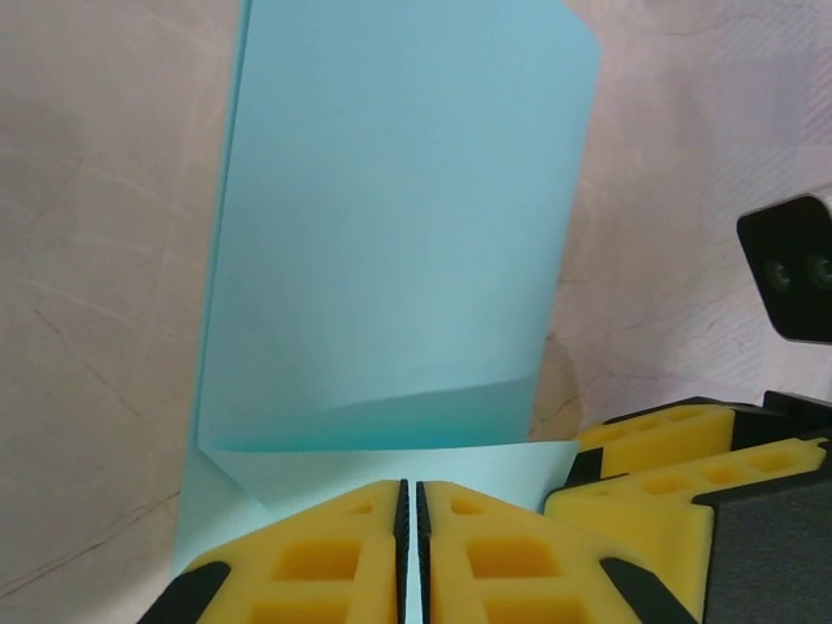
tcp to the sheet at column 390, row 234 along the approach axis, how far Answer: 35 millimetres
